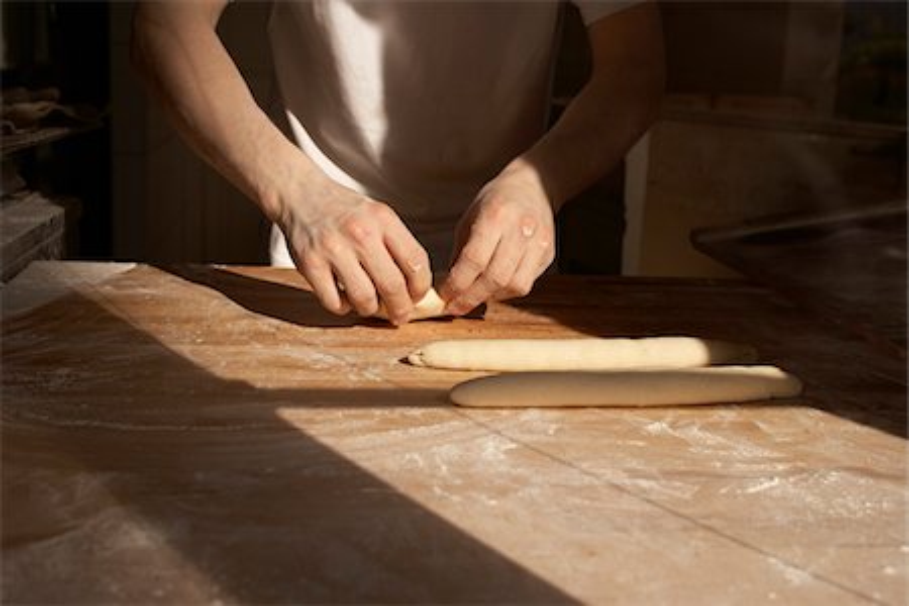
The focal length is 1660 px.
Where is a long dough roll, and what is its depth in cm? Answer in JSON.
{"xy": [629, 386], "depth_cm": 161.8}
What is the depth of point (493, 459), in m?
1.479
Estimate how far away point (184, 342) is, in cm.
174.5
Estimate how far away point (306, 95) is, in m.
2.187
